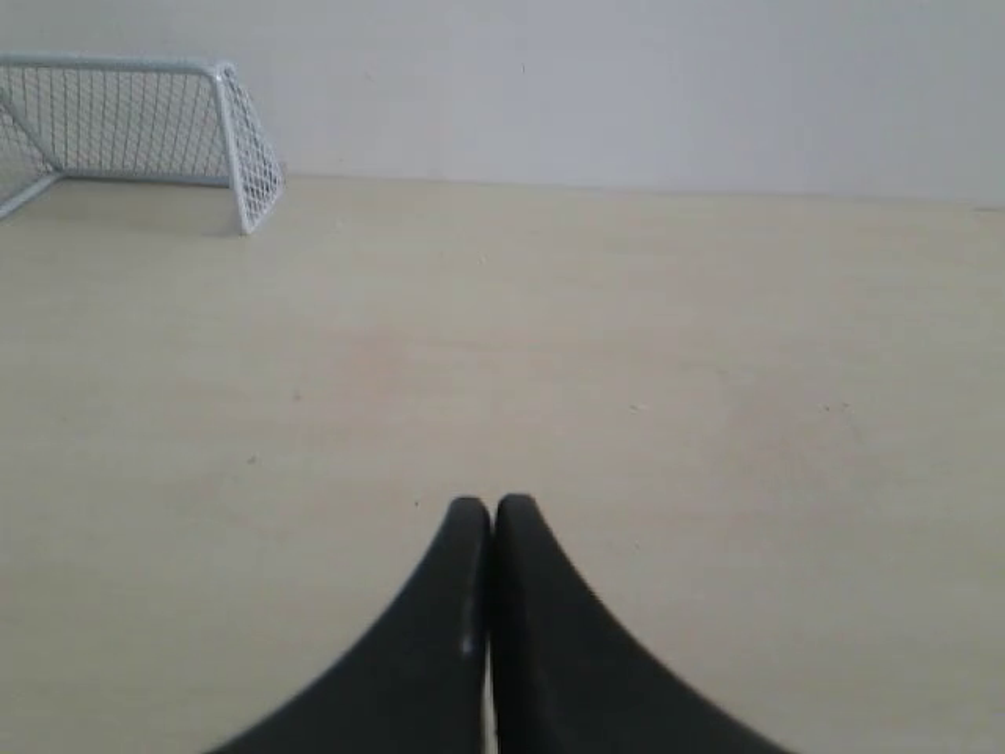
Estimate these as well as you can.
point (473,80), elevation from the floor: 90 mm
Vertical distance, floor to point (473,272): 0 mm
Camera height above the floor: 270 mm
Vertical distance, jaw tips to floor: 175 mm
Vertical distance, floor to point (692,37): 130 mm
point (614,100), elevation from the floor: 80 mm
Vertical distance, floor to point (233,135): 74 mm
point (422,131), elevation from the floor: 46 mm
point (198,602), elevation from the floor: 0 mm
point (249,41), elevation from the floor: 112 mm
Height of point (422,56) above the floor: 106 mm
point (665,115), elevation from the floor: 69 mm
